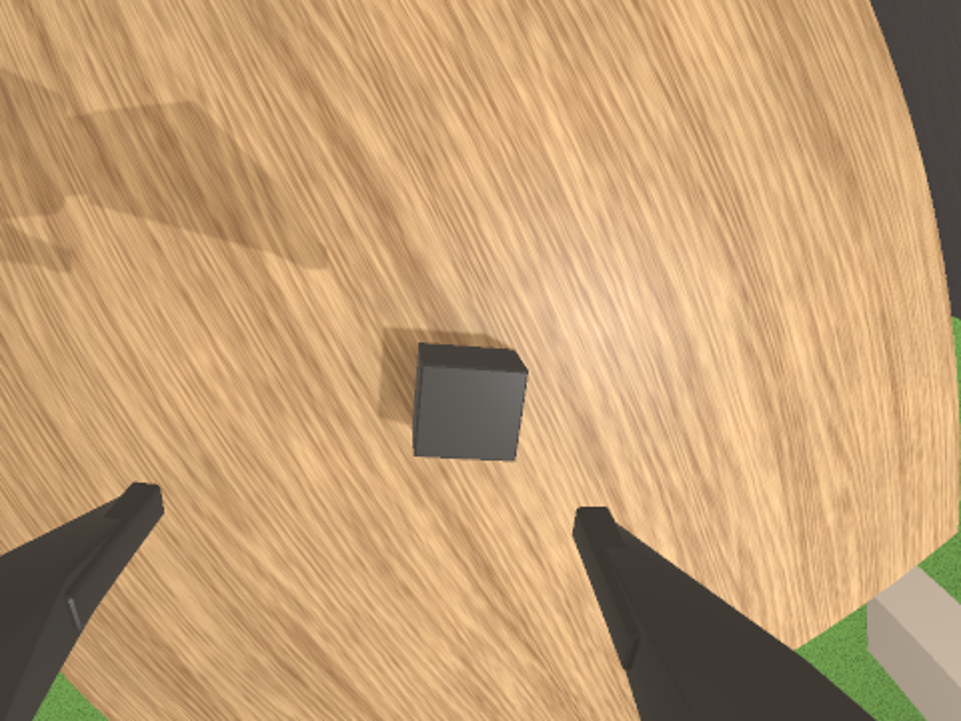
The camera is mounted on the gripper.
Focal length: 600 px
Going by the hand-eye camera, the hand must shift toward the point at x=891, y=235 up.
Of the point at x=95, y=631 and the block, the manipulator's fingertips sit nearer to the block.
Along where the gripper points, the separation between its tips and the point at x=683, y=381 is 0.14 m.
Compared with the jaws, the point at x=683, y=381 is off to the right.
